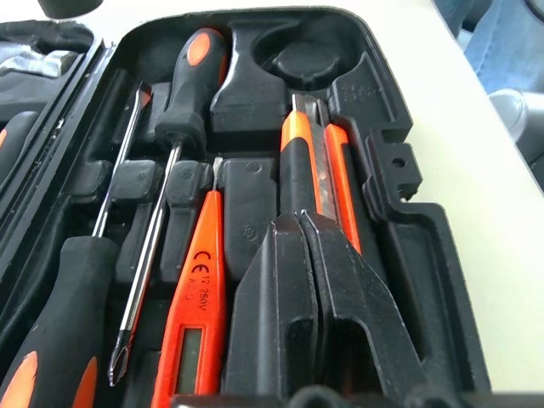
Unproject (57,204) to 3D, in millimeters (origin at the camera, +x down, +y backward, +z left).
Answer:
(0, -128, 83)

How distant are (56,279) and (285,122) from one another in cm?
10.6

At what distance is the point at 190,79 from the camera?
0.160 m

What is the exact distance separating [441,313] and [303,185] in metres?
0.055

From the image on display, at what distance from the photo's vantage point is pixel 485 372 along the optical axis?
0.077 meters

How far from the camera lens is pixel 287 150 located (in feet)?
0.425

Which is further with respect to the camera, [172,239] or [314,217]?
[172,239]

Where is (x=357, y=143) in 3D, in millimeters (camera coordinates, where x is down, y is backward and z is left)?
(-24, -131, -33)

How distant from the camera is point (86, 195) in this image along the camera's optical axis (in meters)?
0.128

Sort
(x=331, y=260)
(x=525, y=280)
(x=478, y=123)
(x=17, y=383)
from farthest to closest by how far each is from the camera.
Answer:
(x=478, y=123)
(x=525, y=280)
(x=17, y=383)
(x=331, y=260)

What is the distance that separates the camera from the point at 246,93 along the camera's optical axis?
155 millimetres

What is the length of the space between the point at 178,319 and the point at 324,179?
6.7 centimetres

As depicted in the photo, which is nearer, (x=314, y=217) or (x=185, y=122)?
(x=314, y=217)

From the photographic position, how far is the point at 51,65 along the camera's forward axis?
0.589 ft

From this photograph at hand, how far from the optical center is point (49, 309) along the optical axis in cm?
10.2

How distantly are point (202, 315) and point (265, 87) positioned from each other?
0.107 meters

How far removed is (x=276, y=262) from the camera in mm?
65

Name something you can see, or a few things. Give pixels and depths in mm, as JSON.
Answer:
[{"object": "utility knife", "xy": [297, 162], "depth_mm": 122}, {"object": "slim orange screwdriver", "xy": [200, 297], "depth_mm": 102}]
